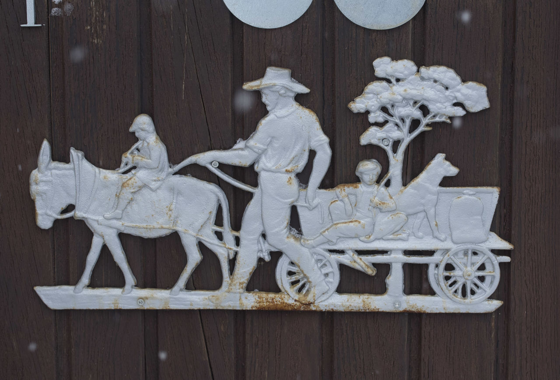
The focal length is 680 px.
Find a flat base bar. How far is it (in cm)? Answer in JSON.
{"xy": [250, 302], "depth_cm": 52.5}
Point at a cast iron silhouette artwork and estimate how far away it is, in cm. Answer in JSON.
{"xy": [278, 188], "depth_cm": 50.7}
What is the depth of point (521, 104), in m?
0.515
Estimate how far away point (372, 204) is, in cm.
51.0
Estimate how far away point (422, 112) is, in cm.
51.6
